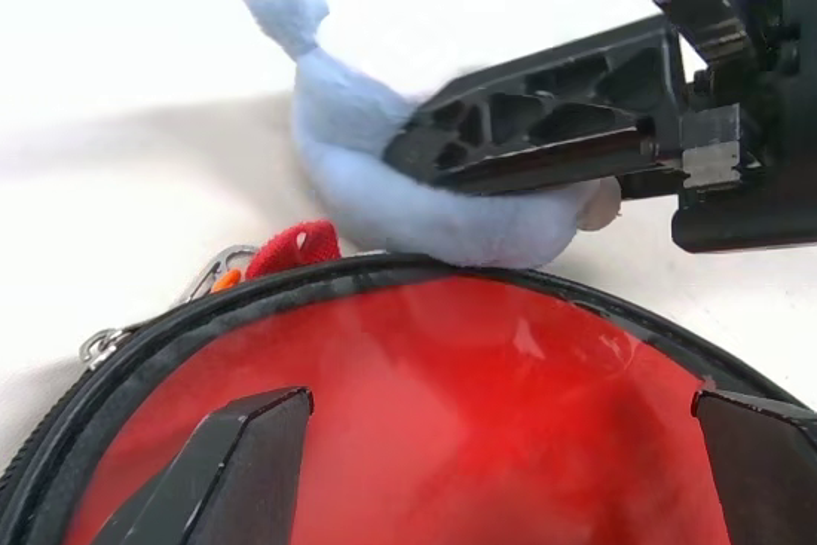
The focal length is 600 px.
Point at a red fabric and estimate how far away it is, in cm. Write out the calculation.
Position in the image: (281, 253)
Opposite edges: (255, 256), (336, 237)
Span in pixels = sqrt((336 - 255)^2 + (256 - 237)^2) = 83 px
Real span: about 2.3 cm
Distance = focal length * real span / span in pixels = 600 * 2.3 / 83 = 16.6 cm
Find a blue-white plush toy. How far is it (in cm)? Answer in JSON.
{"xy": [346, 115], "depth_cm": 14.4}
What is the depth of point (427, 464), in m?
0.12
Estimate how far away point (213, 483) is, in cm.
6.5
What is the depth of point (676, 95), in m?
0.12
